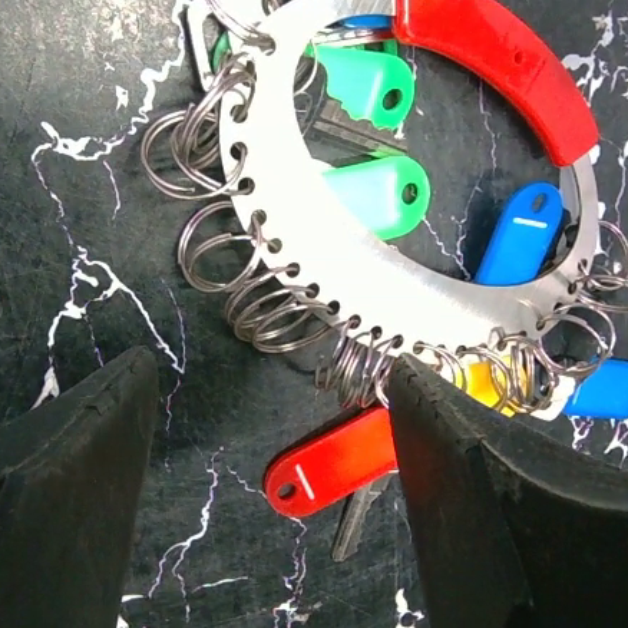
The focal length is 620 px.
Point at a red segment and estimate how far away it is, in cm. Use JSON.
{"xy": [453, 22], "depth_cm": 15.1}
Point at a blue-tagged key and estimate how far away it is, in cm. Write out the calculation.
Position in the image: (529, 222)
Opposite edges: (502, 286), (547, 182)
Size in the image = sqrt((547 - 502)^2 + (286 - 182)^2) = 113 px
Real size ≈ 3.2 cm
Distance from the camera = focal length * real size / size in the image = 620 * 3.2 / 113 = 17.6 cm
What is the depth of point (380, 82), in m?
0.154
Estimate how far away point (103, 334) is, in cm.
15.3
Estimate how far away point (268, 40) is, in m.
0.138
